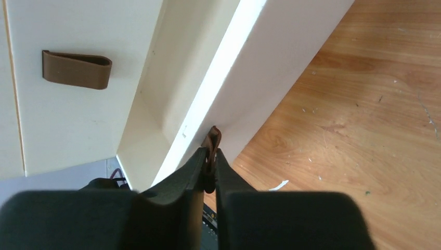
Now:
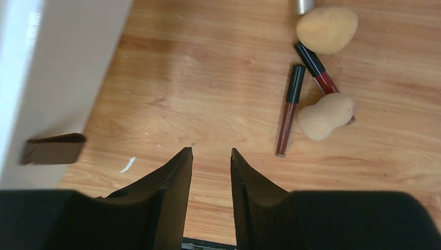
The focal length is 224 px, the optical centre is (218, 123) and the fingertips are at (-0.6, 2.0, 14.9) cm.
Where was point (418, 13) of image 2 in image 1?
out of view
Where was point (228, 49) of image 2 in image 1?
out of view
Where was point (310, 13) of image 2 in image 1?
out of view
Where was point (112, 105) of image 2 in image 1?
[283, 120]
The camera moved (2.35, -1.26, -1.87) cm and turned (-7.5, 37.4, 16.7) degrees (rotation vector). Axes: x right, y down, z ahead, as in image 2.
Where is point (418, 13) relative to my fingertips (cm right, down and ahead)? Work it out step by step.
Match in image 1: out of view, so can't triangulate
Depth ~ 20.7 cm
Right of the camera ~ 18.7 cm
Down from the camera ~ -10.2 cm
Offset = (right, down, depth) - fingertips = (18.7, -10.2, 20.7) - (-0.6, 2.0, 14.9) = (19.3, -12.2, 5.8) cm
If I closed now, would that point be between the fingertips? no
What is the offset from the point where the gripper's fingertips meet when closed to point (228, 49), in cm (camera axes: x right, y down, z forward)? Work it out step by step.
Match in image 1: out of view, so can't triangulate
Depth ~ 23.4 cm
Right of the camera = (x - centre x) * depth / focal length = (228 - 218) * 23.4 / 224 = 1.0 cm
Down from the camera = (y - centre y) * depth / focal length = (49 - 123) * 23.4 / 224 = -7.7 cm
Offset = (right, down, depth) - fingertips = (1.0, -7.7, 23.4) - (-0.6, 2.0, 14.9) = (1.6, -9.7, 8.5) cm
If I closed now, would that point be between the fingertips? no
